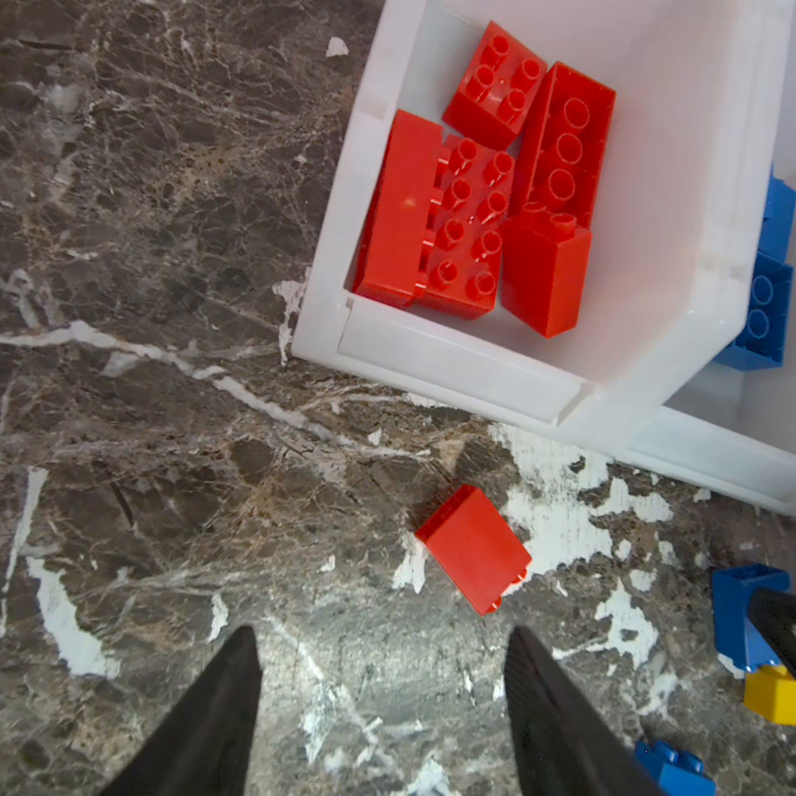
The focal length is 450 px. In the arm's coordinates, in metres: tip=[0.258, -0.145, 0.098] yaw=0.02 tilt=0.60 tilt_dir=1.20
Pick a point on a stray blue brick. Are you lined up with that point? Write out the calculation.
Stray blue brick: at (738, 639)
Spot straight below the gripper: (319, 550)
Gap right in the picture: about 0.200 m
Gap up in the picture: about -0.050 m
Picture right, in the arm's axes = (cos(yaw), sin(yaw)) = (cos(0.02), sin(0.02)) = (1.000, 0.020)
Picture up, in the arm's axes = (-sin(yaw), cos(yaw)) = (-0.020, 1.000)
Move = gap right * picture right + gap up * picture up = 0.200 * (1.000, 0.020) + (-0.050) * (-0.020, 1.000) = (0.201, -0.046) m
Target = tip + move = (0.258, -0.145) + (0.201, -0.046) = (0.459, -0.191) m
Length of the move = sqrt(0.201^2 + (-0.046)^2) = 0.206 m
Lined up (within 0.02 m)? 0.206 >= 0.02, so no
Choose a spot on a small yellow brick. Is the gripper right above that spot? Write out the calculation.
Small yellow brick: at (778, 700)
Spot straight below the gripper: (319, 550)
Gap right in the picture: about 0.219 m
Gap up in the picture: about -0.077 m
Picture right, in the arm's axes = (cos(yaw), sin(yaw)) = (cos(0.02), sin(0.02)) = (1.000, 0.020)
Picture up, in the arm's axes = (-sin(yaw), cos(yaw)) = (-0.020, 1.000)
Move = gap right * picture right + gap up * picture up = 0.219 * (1.000, 0.020) + (-0.077) * (-0.020, 1.000) = (0.221, -0.073) m
Target = tip + move = (0.258, -0.145) + (0.221, -0.073) = (0.479, -0.218) m
Length of the move = sqrt(0.221^2 + (-0.073)^2) = 0.233 m
Lined up (within 0.02 m)? 0.233 >= 0.02, so no
